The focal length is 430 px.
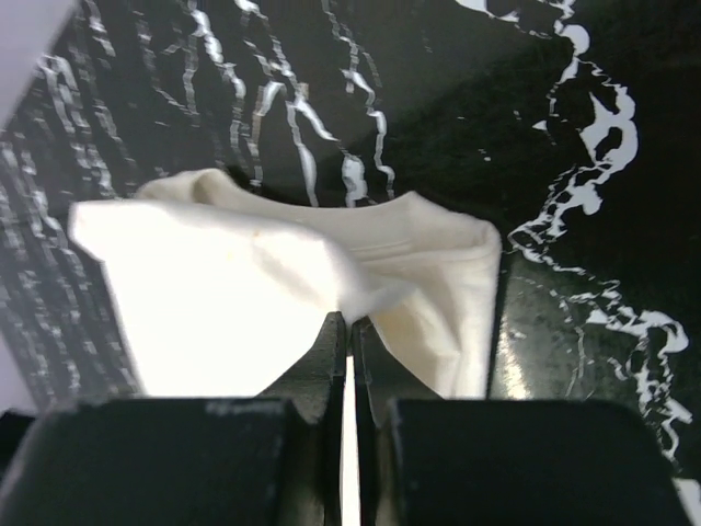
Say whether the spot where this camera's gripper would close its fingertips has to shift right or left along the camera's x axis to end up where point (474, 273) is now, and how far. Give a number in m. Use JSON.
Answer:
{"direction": "right", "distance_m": 0.052}

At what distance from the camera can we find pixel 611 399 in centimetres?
16.8

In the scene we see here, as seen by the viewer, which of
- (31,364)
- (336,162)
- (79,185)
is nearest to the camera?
(336,162)

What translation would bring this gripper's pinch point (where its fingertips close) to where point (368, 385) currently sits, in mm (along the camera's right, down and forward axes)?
(5, 4, -63)

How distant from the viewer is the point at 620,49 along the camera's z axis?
0.438 feet

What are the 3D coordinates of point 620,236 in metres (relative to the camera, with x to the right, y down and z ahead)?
(0.093, -0.011, 0.149)

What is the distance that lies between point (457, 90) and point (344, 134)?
0.188 ft

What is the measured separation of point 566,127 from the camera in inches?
5.85

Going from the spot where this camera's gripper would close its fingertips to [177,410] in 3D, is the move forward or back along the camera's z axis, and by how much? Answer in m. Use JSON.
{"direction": "back", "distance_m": 0.115}

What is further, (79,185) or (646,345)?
(79,185)

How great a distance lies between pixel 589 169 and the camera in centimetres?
14.8

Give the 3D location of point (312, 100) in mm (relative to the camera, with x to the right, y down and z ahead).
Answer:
(-20, -80, 205)

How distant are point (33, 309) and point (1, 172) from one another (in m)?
0.180

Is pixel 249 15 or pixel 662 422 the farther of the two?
pixel 249 15

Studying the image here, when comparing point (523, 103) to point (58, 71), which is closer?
point (523, 103)

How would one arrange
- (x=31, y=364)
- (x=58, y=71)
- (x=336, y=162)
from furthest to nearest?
(x=31, y=364)
(x=58, y=71)
(x=336, y=162)

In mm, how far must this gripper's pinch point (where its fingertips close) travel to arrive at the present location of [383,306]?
28

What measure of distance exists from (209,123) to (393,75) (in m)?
0.125

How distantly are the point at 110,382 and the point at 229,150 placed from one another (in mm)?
355

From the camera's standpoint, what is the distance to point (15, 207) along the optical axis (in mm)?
471

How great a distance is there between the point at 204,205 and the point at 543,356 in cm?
18.4

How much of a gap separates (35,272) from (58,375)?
0.158 m

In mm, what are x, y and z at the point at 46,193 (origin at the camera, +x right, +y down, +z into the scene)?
(-301, -72, 413)

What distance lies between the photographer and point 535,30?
145 mm

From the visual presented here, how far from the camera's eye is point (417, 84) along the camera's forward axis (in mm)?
174

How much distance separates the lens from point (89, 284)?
1.383 feet

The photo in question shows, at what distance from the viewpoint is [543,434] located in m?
0.032
